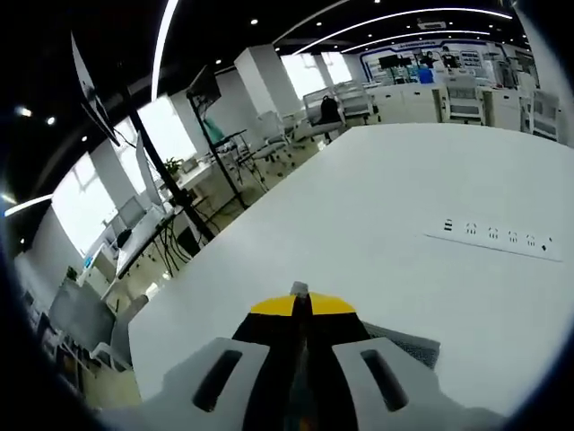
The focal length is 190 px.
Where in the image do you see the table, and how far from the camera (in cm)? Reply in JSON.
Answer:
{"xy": [359, 233], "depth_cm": 30.2}

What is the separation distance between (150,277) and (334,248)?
299.6 centimetres

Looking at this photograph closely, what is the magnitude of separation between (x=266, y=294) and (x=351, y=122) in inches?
107.74

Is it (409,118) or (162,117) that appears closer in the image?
(409,118)

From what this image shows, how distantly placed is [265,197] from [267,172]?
267.9cm

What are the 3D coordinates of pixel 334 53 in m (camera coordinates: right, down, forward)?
(1.366, -5.590, 5.019)

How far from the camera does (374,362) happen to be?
4.7 cm

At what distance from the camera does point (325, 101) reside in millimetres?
2249

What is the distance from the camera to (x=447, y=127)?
487mm

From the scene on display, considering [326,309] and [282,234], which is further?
[282,234]

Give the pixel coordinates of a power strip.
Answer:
[491, 239]

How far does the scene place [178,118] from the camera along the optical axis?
346.7 cm

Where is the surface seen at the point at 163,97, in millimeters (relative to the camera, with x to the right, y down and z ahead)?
(-3161, -2643, 3072)

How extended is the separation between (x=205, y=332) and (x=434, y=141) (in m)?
0.739

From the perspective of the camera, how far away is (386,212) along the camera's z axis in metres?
0.315

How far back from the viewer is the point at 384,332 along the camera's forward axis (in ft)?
0.525

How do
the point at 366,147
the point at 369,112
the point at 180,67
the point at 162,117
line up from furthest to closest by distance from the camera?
the point at 162,117, the point at 180,67, the point at 369,112, the point at 366,147

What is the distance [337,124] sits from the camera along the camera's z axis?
2.179 metres

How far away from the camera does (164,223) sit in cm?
42.1
